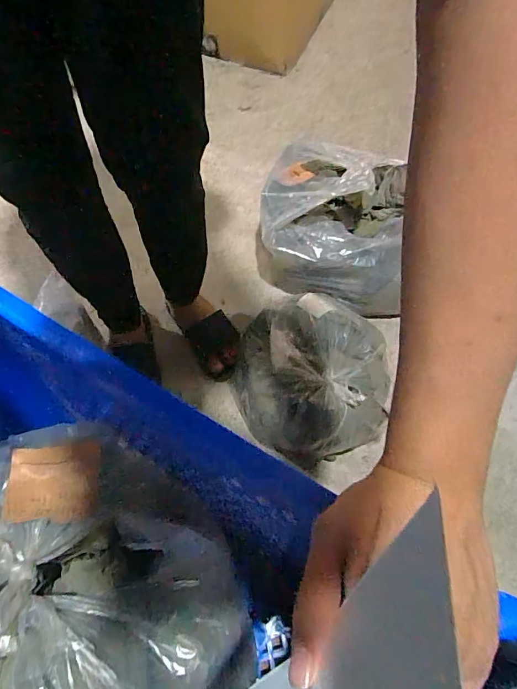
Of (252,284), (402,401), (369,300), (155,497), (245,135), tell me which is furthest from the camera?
(245,135)

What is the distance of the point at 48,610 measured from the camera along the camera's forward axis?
0.351 metres

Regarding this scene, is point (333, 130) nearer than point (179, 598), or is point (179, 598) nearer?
point (179, 598)

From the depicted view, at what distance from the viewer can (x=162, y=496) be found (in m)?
0.473

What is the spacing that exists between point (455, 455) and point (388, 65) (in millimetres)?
1590

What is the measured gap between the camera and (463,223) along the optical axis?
6.54 inches

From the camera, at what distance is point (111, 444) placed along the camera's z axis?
0.474 metres

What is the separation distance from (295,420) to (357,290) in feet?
1.284

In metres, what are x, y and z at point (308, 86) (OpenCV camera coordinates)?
(0.174, -0.896, 1.473)

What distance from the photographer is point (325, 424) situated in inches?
28.17

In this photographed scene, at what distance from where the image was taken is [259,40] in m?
1.387

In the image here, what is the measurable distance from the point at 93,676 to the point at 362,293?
0.816m

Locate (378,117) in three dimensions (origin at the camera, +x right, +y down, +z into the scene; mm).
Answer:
(393, -743, 1384)

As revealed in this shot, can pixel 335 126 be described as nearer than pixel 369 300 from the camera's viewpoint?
No

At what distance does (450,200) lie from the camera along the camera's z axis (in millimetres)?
166

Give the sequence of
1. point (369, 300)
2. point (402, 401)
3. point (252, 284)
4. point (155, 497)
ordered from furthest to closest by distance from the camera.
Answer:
point (252, 284), point (369, 300), point (155, 497), point (402, 401)

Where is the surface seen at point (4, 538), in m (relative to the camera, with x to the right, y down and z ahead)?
(-0.236, 0.179, 0.392)

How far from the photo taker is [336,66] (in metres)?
1.476

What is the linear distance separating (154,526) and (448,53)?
1.490 ft

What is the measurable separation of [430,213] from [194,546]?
404 millimetres

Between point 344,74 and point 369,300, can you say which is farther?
point 344,74

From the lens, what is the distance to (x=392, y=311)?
91.6 centimetres

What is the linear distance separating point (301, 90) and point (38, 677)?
1644mm
